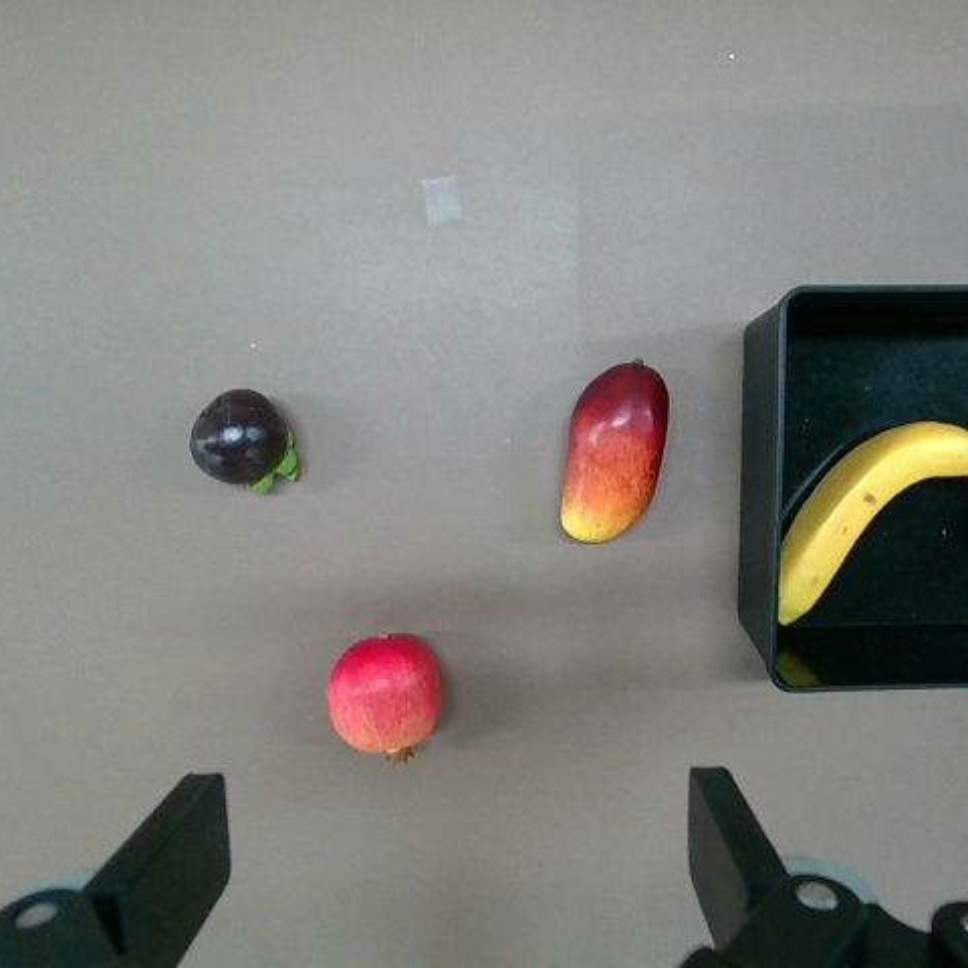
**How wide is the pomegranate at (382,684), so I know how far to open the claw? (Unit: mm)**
74 millimetres

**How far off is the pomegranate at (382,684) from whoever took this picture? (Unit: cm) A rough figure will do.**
51 centimetres from the camera.

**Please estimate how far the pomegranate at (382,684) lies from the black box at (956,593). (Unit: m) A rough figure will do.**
Around 0.42 metres.

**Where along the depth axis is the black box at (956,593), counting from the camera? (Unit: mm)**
The depth is 566 millimetres.

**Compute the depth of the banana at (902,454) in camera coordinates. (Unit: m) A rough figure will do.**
About 0.51 metres from the camera.

